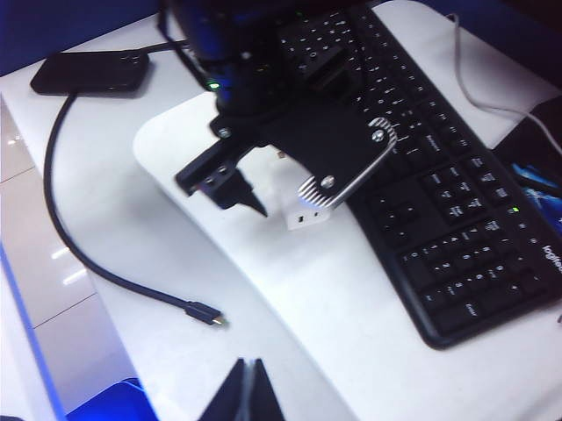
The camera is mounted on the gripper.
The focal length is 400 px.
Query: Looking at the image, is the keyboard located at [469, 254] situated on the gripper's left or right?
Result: right
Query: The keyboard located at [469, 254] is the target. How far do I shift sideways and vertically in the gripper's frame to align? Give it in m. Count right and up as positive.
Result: (0.165, -0.136)
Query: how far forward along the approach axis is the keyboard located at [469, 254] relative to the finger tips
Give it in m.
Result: 0.220
